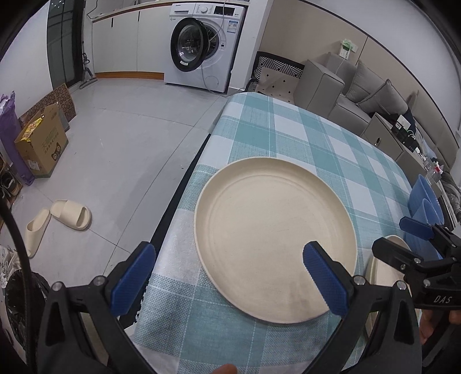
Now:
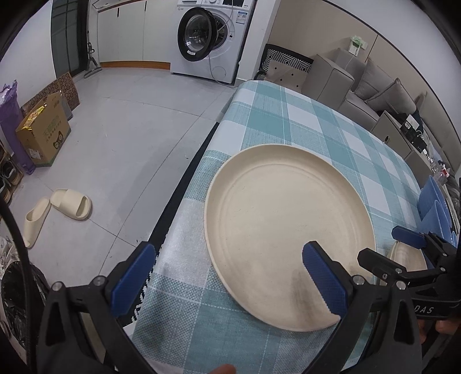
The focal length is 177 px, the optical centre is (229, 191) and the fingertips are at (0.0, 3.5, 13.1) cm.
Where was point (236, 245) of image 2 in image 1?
[224, 248]
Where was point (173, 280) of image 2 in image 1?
[170, 278]
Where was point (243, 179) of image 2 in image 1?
[229, 190]
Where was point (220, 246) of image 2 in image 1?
[209, 249]
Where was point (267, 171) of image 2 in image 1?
[252, 182]
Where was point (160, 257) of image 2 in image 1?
[158, 259]
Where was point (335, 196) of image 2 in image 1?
[318, 202]
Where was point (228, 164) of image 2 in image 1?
[215, 178]
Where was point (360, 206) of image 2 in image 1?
[341, 210]
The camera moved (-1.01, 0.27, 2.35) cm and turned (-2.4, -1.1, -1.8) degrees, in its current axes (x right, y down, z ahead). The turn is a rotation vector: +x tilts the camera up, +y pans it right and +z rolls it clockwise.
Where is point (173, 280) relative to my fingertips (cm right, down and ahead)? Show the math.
Same point in image 1: (170, 278)
Lens distortion: too large to triangulate
Depth: about 12.3 cm
Right of the camera: about -4.4 cm
Down from the camera: about 7.0 cm
From the fingertips = (right, down, depth) - fingertips = (-4.4, 7.0, 12.3) - (0.0, 3.5, 13.1) = (-4.4, 3.5, -0.8) cm
Would closing now pinch that exact spot? no
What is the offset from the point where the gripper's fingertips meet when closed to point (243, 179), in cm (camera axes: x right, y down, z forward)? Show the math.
Same point in image 1: (229, 190)
Lens distortion: small
Corrected for the turn = (229, 190) rotated by (2.4, 1.1, 1.8) degrees = (233, 183)
Disparity in x = 233 - 243 = -10 px
Pixels from centre = 233 - 229 = 4 px
Depth = (focal length * move right - pixels from centre * move ahead) / disparity = (177 * (-1.01) - 4 * 2.35) / (-10) = (-178.77 - 9.4) / (-10) = -188.17 / (-10) = 18.8 cm
Right of the camera = (x - centre x) * depth / focal length = (243 - 229) * 18.8 / 177 = 1.5 cm
Down from the camera = (y - centre y) * depth / focal length = (179 - 191) * 18.8 / 177 = -1.3 cm
From the fingertips = (right, down, depth) - fingertips = (1.5, -1.3, 18.8) - (0.0, 3.5, 13.1) = (1.5, -4.8, 5.7) cm
Would closing now pinch that exact spot? no
